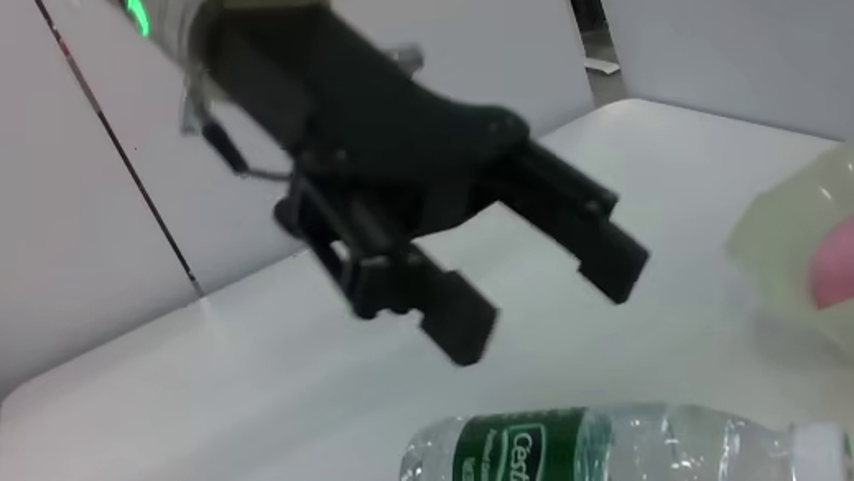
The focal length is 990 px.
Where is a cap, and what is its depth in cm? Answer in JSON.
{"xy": [823, 465], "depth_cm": 36.3}
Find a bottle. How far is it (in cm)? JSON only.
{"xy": [647, 478], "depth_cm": 38.0}
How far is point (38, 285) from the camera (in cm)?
80.6
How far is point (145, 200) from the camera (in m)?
0.817
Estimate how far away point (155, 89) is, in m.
0.790
